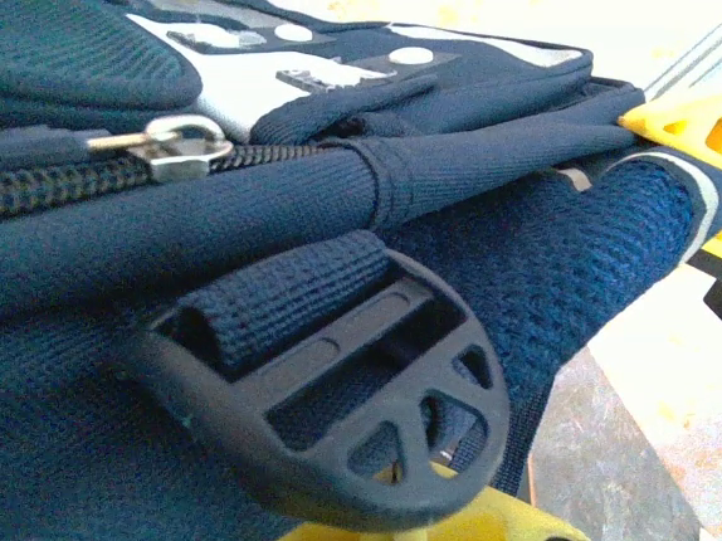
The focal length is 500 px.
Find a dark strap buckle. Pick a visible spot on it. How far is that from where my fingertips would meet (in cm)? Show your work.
Where the fingertips would meet: pixel (402, 486), depth ≈ 9.4 cm
Dark strap buckle: pixel (311, 485), depth ≈ 4.6 cm
Ahead = object depth − fingertip depth = 4.6 − 9.4 = -4.8 cm
Right of the fingertips ≈ -0.9 cm
Down from the fingertips ≈ -1.8 cm
Distance = √(ahead² + right² + down²) = √((-4.8)² + (-0.9)² + (-1.8)²) = 5.2 cm
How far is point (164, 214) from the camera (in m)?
0.07
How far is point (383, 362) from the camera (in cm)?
6.5
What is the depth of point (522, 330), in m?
0.08
